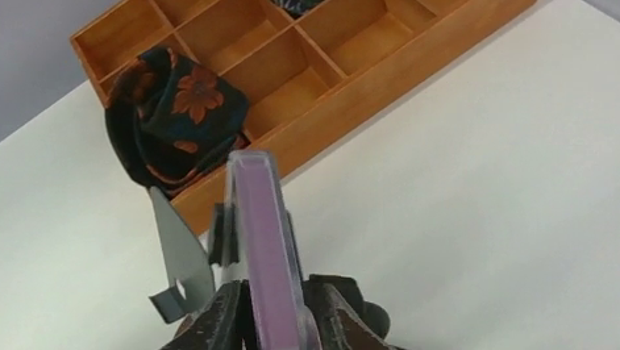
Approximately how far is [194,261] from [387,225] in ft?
0.576

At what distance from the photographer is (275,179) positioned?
0.460 ft

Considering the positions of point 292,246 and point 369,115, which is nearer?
point 292,246

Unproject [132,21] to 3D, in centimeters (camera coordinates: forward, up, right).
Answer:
(57.8, 15.2, -17.8)

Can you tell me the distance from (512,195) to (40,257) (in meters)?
0.394

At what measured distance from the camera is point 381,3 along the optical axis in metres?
0.514

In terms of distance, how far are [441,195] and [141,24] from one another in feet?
1.166

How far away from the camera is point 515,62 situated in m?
0.460

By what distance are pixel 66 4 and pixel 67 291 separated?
0.314 meters

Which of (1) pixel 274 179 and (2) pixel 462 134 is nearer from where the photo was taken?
(1) pixel 274 179

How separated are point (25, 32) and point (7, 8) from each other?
0.031 meters

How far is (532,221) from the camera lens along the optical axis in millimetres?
384

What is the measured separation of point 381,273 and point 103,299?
0.738 ft

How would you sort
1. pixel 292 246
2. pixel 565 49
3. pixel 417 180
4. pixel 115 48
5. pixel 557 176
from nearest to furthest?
pixel 292 246 < pixel 557 176 < pixel 417 180 < pixel 565 49 < pixel 115 48

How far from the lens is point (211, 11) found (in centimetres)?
53.1

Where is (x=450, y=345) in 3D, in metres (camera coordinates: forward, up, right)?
(0.354, -0.108, 0.089)

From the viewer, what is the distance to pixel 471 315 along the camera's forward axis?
14.20 inches

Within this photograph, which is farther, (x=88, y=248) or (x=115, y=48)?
(x=115, y=48)

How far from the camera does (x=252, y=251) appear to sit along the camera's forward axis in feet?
0.414

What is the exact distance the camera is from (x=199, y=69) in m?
0.407

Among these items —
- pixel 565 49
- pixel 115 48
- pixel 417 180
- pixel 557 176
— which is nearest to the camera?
pixel 557 176

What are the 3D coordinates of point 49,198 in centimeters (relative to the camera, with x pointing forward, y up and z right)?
(52.5, -2.2, -24.6)

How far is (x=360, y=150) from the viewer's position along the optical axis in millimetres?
455
